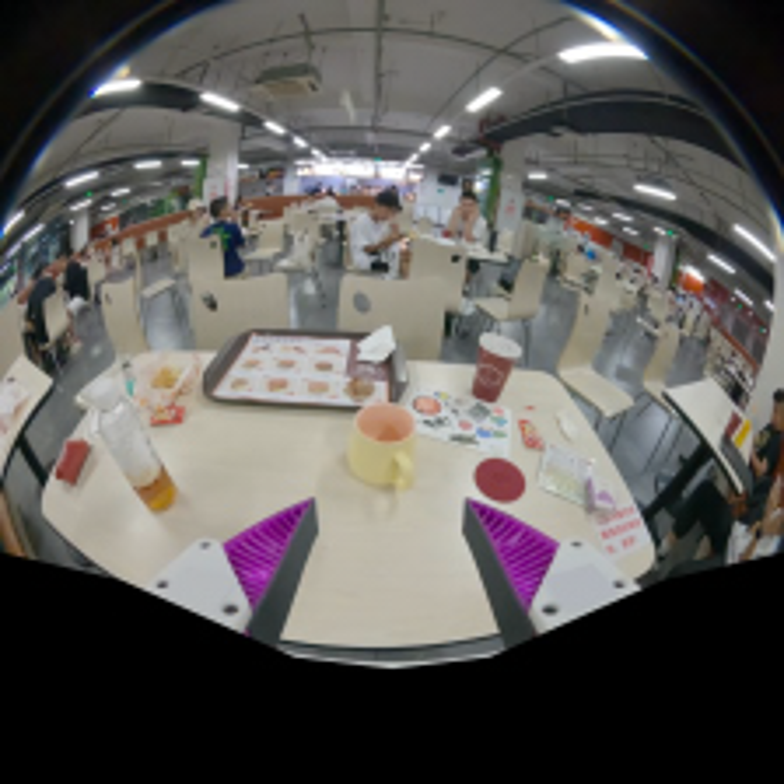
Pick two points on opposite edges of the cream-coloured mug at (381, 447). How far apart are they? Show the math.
Physical span ~ 11.7 cm
Opposite edges: (381, 404), (381, 484)
Span in the image = 484 - 404 = 80 px
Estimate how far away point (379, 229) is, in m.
2.37
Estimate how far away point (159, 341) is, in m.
2.38
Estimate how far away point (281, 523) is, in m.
0.12
